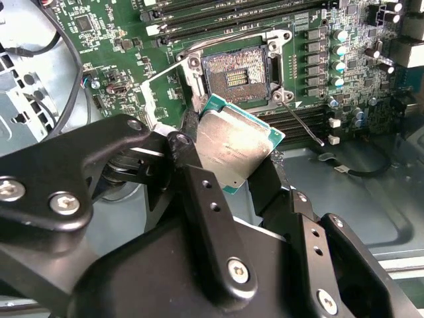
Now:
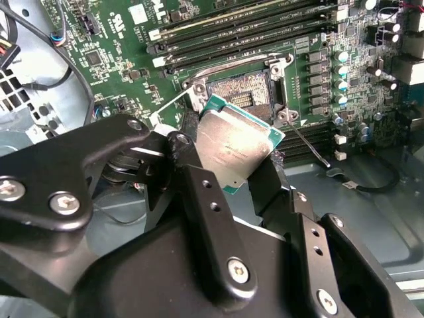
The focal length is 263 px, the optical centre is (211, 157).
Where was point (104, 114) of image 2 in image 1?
[93, 86]
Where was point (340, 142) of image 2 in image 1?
[334, 125]
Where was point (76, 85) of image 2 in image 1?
[64, 53]
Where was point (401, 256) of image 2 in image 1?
[389, 238]
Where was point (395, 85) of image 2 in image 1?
[392, 68]
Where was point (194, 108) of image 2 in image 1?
[188, 82]
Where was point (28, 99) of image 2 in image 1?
[12, 65]
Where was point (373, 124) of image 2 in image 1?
[368, 109]
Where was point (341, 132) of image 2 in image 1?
[336, 116]
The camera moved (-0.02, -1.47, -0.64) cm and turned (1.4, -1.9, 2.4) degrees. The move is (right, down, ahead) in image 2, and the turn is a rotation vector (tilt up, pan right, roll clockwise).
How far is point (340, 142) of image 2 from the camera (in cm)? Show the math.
Same point in image 1: (334, 125)
Lens distortion: small
With the camera's turn undone = (334, 125) rotated by (-1.4, 1.9, -2.4) degrees = (343, 126)
Disparity in y = 126 - 142 = -16 px
Pixels from centre = 126 - 157 = -31 px
Depth = (focal length · move down - pixels from centre · move ahead) / disparity = (263 · (-1.47) - (-31) · (-0.64)) / (-16) = (-386.61 - 19.84) / (-16) = -406.45 / (-16) = 25.4 cm
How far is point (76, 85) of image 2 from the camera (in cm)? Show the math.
Same point in image 1: (64, 53)
Lens distortion: small
With the camera's turn undone = (64, 53) rotated by (-1.4, 1.9, -2.4) degrees = (73, 68)
Disparity in y = 68 - 85 = -17 px
Pixels from centre = 68 - 157 = -89 px
Depth = (focal length · move down - pixels from centre · move ahead) / disparity = (263 · (-1.47) - (-89) · (-0.64)) / (-17) = (-386.61 - 56.96) / (-17) = -443.57 / (-17) = 26.1 cm
